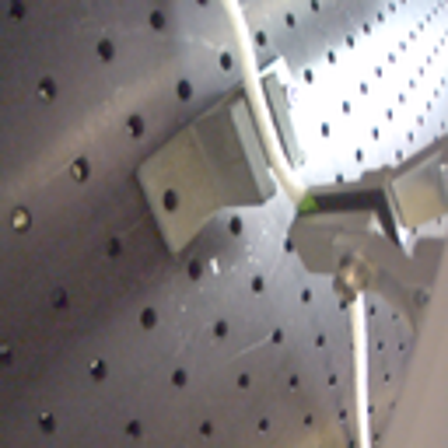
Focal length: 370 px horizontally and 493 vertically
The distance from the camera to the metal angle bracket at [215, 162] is 14.5 centimeters.
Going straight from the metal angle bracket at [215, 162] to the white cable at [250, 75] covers 3.0 centimeters.
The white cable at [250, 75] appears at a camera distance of 13.1 centimeters.
